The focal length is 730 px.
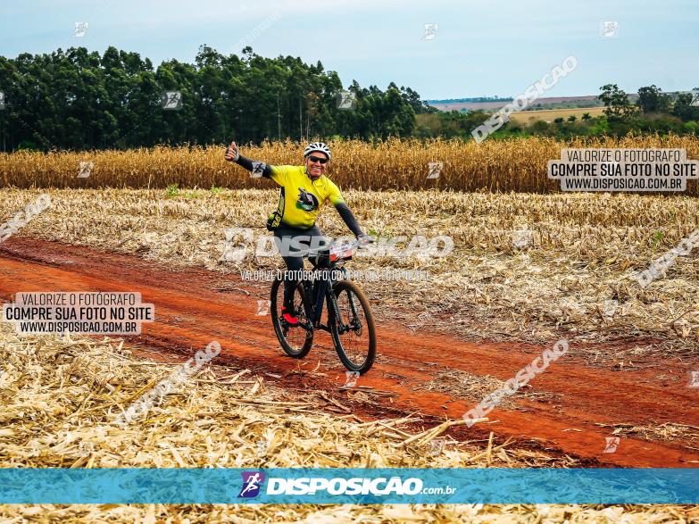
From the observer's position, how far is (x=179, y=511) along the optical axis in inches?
189

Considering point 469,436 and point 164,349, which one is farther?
point 164,349

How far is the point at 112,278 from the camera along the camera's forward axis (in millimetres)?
13754

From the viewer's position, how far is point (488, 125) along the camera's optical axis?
74.0ft

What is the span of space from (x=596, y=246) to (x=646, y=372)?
5.70m

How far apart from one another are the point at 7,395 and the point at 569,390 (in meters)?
5.58

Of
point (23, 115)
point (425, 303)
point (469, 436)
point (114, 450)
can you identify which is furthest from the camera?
point (23, 115)

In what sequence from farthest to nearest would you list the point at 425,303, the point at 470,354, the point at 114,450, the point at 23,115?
the point at 23,115, the point at 425,303, the point at 470,354, the point at 114,450

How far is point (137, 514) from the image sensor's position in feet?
15.4

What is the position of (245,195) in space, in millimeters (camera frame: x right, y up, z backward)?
(-3772, 2418, -26390)

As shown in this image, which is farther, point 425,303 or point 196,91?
point 196,91

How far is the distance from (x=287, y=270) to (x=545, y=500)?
4351 mm

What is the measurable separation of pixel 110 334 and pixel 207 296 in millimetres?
2736

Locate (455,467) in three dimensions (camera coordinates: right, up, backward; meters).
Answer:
(0.83, -1.61, -5.73)

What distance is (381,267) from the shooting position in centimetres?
1377

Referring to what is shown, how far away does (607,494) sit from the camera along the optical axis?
5.40m

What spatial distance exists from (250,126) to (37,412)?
74.4m

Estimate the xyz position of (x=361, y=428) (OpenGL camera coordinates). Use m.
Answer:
(0.10, -1.48, -6.50)

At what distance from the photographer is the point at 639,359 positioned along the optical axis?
8.80 metres

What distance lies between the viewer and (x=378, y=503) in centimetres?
493

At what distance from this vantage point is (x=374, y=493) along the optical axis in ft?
16.7

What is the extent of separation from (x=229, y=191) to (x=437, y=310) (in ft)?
61.2
